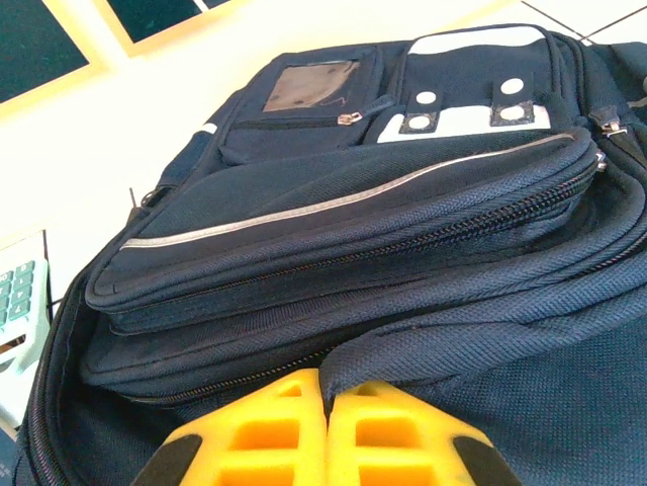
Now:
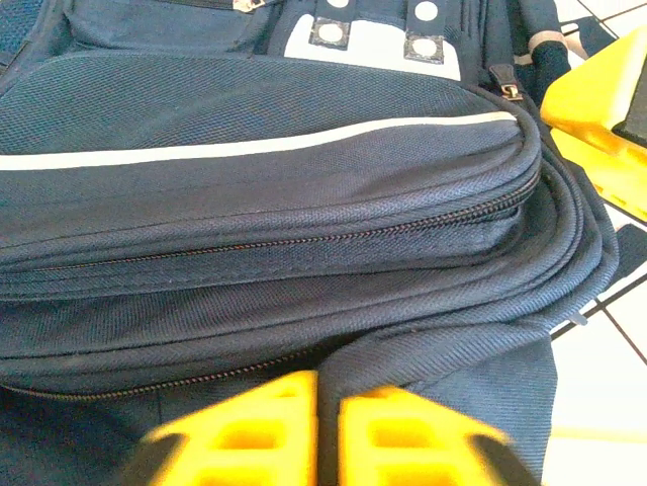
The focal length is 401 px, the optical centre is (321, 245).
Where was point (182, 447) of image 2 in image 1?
on the gripper
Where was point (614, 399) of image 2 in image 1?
out of view
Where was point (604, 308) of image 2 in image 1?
out of view
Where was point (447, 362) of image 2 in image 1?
moved
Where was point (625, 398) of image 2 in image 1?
out of view
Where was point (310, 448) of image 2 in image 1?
on the gripper
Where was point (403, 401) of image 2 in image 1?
on the gripper
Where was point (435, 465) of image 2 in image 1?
on the gripper
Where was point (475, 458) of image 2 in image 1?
on the gripper
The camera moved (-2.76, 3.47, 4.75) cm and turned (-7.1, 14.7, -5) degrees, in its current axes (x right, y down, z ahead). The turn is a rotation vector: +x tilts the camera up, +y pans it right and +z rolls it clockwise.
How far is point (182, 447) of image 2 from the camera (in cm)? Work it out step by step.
In image 1: it moves with the camera, so can't triangulate
Estimated depth ≈ 6.1 cm
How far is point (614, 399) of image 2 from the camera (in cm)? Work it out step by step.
In image 1: out of view, so can't triangulate
Estimated depth ≈ 23.0 cm
